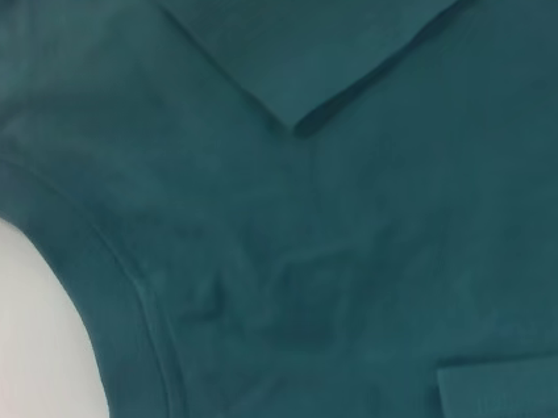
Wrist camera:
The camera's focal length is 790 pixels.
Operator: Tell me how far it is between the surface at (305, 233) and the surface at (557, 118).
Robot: 13.0 cm
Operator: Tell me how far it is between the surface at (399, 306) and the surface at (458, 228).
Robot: 4.5 cm
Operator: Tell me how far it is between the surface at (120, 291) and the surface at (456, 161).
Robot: 15.5 cm
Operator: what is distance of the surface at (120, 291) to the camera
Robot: 32.9 cm
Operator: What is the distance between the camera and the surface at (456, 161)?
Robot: 35.3 cm
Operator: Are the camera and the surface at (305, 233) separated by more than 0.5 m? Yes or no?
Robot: No
